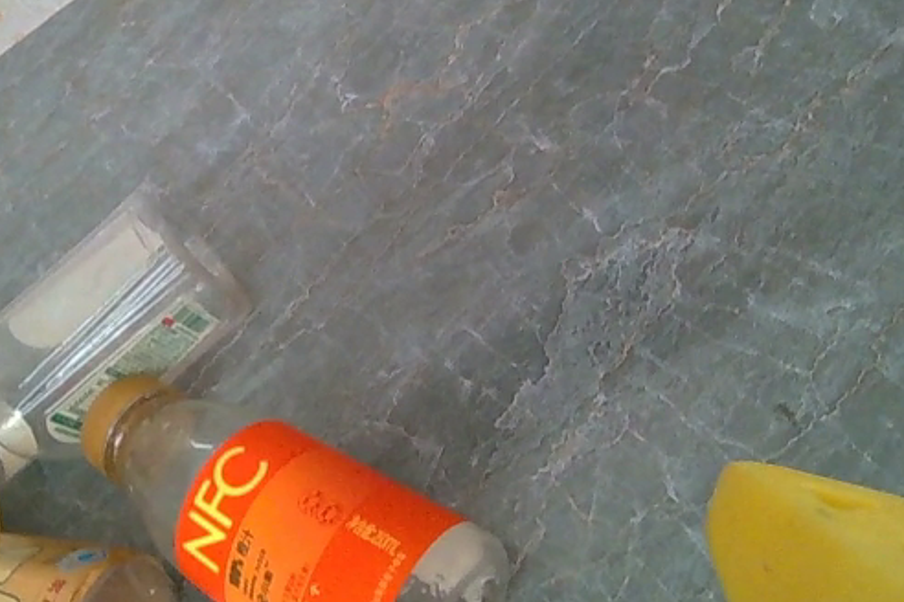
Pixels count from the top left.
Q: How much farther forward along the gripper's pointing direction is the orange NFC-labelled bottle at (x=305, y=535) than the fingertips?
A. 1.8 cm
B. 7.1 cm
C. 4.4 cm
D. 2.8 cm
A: B. 7.1 cm
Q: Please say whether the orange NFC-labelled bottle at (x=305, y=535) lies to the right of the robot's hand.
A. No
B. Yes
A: A. No
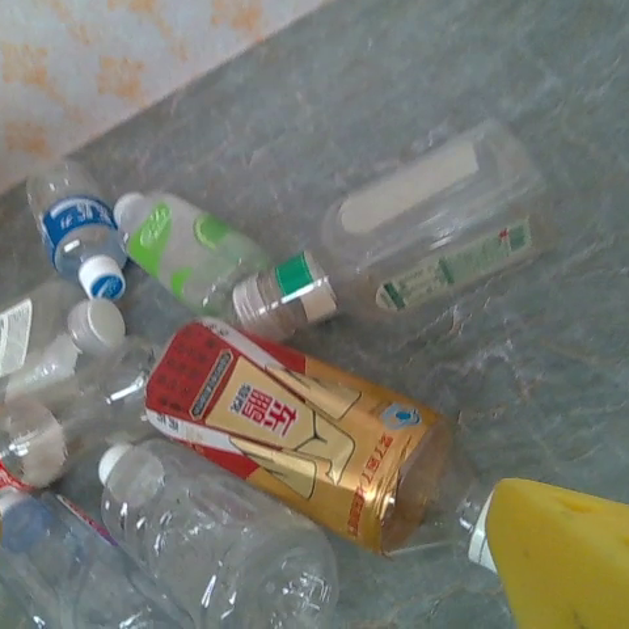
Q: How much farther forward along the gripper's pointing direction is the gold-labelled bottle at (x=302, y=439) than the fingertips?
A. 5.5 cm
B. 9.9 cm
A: B. 9.9 cm
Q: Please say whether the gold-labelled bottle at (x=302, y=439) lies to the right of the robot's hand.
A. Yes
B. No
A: A. Yes
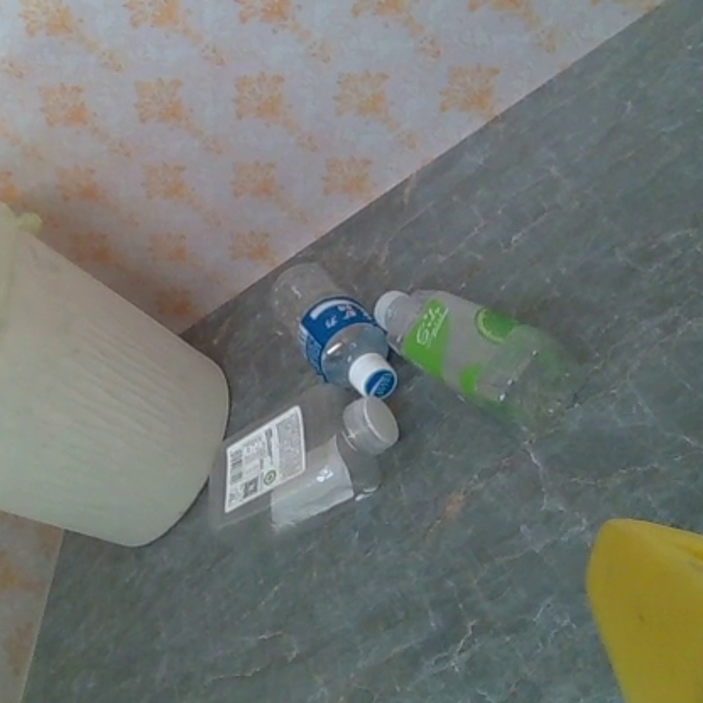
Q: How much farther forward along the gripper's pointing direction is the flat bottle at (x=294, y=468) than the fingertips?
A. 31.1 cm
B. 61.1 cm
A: A. 31.1 cm
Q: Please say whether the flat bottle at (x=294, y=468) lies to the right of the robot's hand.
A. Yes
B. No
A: A. Yes
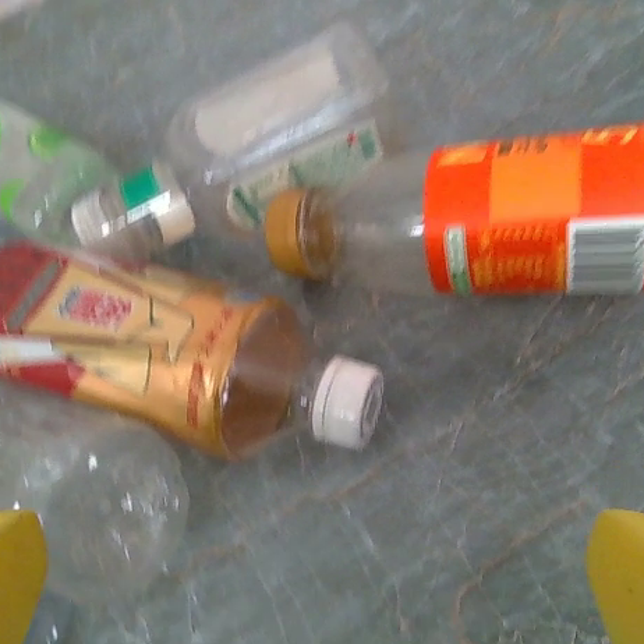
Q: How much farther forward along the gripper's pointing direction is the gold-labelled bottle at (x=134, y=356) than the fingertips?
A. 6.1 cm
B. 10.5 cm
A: B. 10.5 cm
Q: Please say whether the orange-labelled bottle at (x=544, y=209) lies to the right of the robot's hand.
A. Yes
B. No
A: A. Yes
